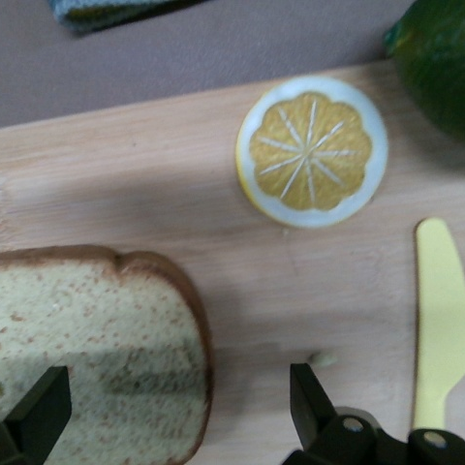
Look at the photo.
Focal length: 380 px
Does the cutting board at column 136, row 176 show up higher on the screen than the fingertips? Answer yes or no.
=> Yes.
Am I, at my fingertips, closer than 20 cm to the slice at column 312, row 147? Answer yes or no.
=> Yes
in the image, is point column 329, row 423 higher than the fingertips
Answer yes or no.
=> No.
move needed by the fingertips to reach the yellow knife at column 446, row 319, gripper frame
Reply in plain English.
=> Approximately 11.4 cm to the right, 2.4 cm up and 0.3 cm back.
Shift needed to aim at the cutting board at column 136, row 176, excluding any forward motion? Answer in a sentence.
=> You'd go 1.8 cm to the left and 8.4 cm up.
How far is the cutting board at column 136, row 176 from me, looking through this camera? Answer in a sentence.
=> It's 15.6 cm away.
